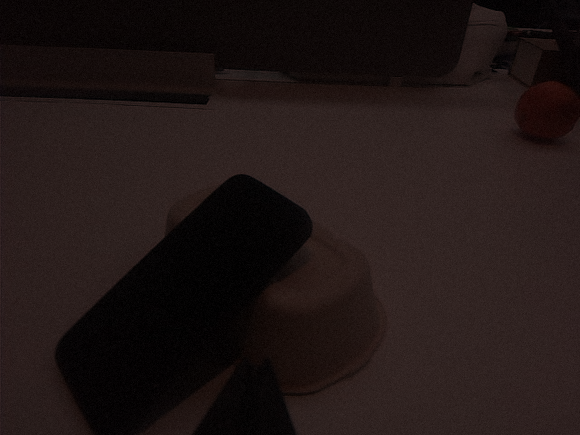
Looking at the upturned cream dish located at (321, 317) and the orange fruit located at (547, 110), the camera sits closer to the upturned cream dish.
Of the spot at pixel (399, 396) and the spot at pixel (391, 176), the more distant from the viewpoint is the spot at pixel (391, 176).
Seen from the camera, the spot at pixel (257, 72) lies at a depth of 79.9 cm.
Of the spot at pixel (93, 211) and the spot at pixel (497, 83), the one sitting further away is the spot at pixel (497, 83).
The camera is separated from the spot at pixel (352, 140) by 55.2 cm.
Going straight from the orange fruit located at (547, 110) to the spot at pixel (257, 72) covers 49.7 cm.
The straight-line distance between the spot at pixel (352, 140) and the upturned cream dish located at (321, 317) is 36.3 cm.
